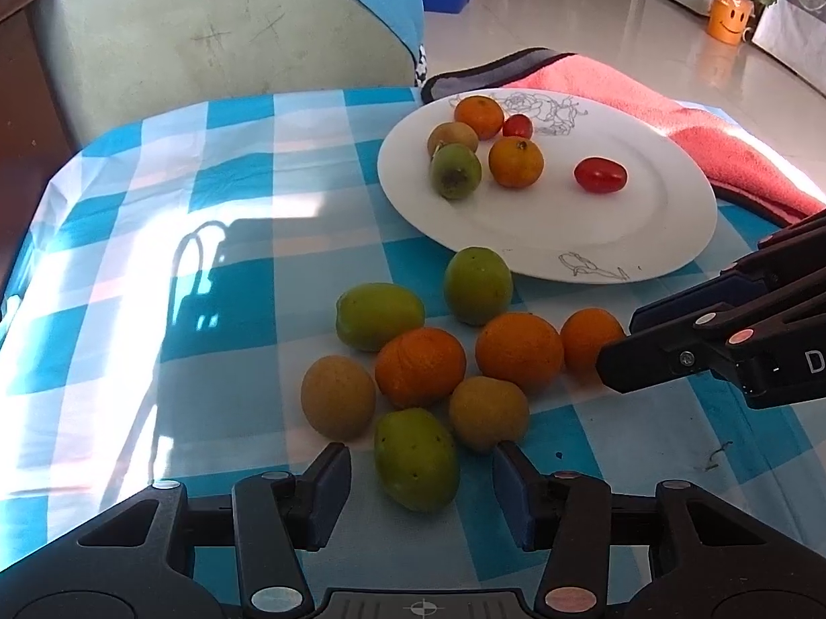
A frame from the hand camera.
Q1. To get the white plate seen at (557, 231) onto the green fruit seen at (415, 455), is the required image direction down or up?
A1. Down

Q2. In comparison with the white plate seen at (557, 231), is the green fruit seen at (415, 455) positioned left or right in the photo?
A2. Left

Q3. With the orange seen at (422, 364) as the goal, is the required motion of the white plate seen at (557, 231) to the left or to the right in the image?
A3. Left

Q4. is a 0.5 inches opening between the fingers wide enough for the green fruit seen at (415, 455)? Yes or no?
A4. No

